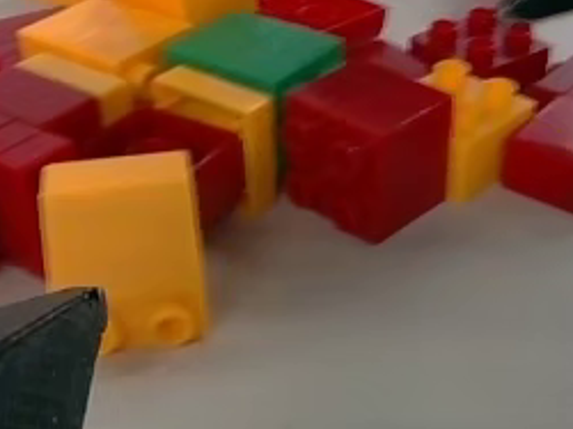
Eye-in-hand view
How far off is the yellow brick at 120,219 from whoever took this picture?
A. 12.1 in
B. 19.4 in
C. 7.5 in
C. 7.5 in
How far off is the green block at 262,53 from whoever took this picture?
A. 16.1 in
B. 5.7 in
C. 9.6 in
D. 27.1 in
C. 9.6 in
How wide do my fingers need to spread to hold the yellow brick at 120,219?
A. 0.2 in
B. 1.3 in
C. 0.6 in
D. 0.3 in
B. 1.3 in
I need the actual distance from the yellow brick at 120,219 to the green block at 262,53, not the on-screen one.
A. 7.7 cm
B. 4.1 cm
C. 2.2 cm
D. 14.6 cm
A. 7.7 cm
